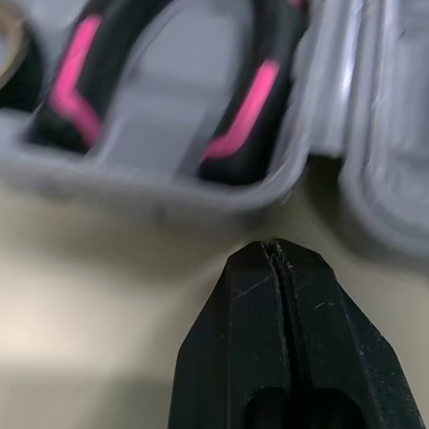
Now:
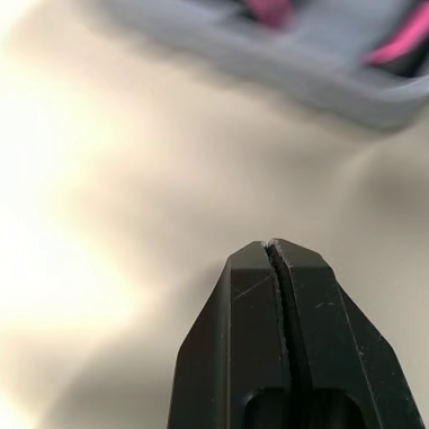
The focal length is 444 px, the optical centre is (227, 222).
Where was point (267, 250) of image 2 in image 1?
on the gripper
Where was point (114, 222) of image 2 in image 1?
out of view
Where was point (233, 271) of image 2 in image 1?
on the gripper
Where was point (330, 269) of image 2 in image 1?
on the gripper
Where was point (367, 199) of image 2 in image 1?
[9, 227]
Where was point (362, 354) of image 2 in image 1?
on the gripper
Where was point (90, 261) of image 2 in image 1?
out of view
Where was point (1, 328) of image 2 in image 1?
out of view
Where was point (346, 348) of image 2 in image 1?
on the gripper
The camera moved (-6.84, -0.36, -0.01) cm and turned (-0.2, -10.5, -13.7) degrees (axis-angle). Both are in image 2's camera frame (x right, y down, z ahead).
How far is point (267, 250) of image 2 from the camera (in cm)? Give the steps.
In image 1: it moves with the camera, so can't triangulate
Estimated depth ≈ 9.1 cm
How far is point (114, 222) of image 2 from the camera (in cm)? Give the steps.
In image 1: out of view, so can't triangulate
Estimated depth ≈ 12.0 cm
